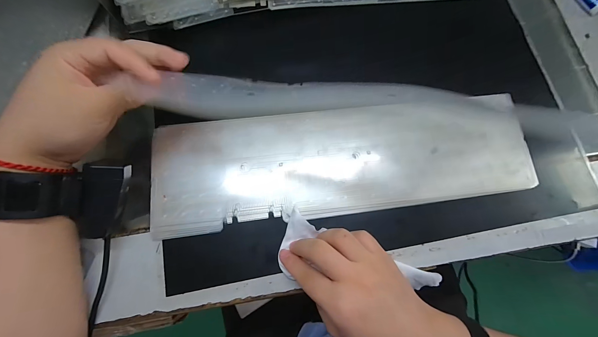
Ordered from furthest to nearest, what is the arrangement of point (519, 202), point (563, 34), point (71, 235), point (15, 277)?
point (563, 34), point (519, 202), point (71, 235), point (15, 277)

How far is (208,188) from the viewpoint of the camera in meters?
0.28

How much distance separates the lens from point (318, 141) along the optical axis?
0.29m

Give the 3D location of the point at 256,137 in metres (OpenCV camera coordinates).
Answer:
(-0.047, -0.035, 0.287)

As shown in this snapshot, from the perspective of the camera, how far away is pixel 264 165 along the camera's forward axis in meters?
0.28

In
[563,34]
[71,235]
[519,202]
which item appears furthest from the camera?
[563,34]

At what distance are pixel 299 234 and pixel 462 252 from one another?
172 millimetres

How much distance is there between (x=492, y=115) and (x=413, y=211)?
0.14 metres

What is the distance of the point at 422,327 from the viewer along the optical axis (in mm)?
208

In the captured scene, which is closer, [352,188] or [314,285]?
[314,285]

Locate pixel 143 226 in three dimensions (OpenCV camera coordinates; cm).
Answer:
(-17.1, 6.4, 28.1)

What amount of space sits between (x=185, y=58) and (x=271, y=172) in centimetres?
13.8

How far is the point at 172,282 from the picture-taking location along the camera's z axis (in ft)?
0.86

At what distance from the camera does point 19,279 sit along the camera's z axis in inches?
8.06

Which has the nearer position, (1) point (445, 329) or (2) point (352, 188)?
(1) point (445, 329)

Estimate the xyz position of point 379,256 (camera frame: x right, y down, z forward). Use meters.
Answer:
(0.074, 0.080, 0.232)

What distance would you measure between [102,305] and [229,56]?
339 millimetres

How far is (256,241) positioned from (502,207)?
0.27m

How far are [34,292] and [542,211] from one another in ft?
1.63

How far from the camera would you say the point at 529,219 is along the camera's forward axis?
278mm

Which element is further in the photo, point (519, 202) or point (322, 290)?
point (519, 202)

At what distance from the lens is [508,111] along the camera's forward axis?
0.29 metres

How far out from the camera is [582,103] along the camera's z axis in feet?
1.02
